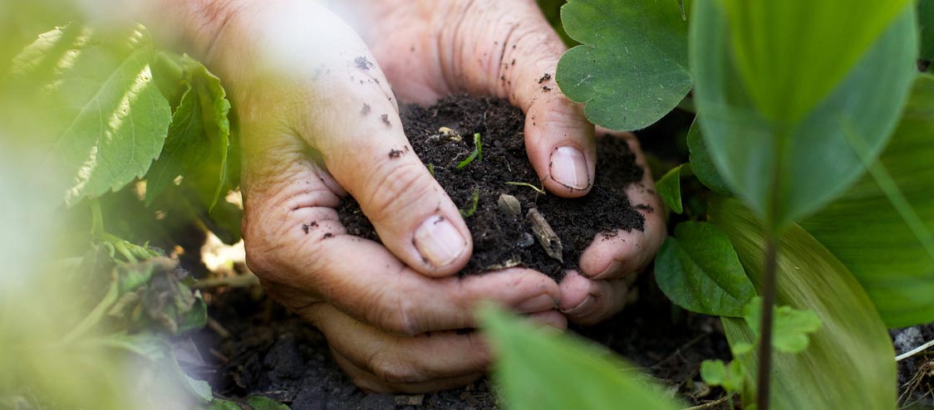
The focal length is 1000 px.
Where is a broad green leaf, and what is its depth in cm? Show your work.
Location: (96, 104)
Endpoints: (76, 24), (119, 188)
Size in the image = √((119 - 76)² + (188 - 24)²) = 170 px
True size ≈ 5.5 cm
Depth = focal length · true size / size in the image = 1000 · 5.5 / 170 = 32.4 cm
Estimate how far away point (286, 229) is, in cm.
33.1
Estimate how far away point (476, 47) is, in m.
0.400
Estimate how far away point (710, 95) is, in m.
0.222
